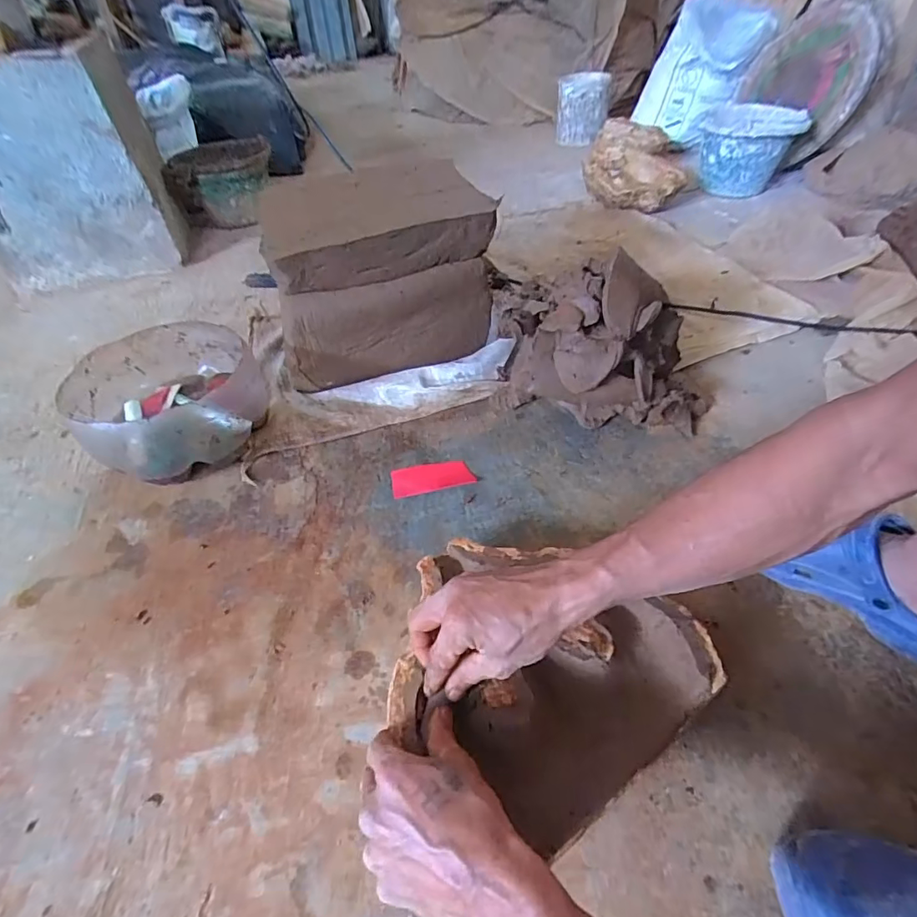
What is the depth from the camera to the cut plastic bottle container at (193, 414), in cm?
71.8
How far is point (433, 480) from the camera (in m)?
0.67
